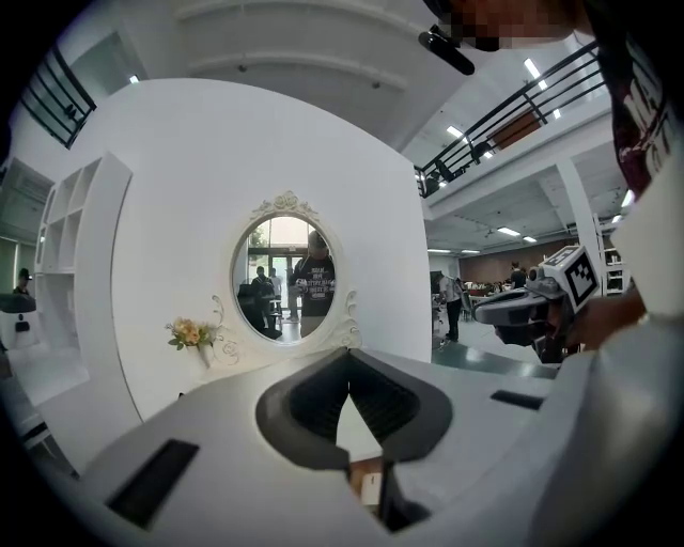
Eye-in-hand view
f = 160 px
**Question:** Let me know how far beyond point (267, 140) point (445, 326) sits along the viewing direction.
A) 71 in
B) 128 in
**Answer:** B

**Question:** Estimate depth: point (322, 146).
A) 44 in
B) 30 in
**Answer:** B

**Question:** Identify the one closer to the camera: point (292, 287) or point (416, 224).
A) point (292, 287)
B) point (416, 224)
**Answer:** A

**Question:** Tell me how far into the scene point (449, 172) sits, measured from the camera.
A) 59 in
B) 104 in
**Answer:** B

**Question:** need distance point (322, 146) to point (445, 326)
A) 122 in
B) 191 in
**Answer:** B

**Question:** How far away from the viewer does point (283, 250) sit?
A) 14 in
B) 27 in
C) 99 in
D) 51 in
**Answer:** B

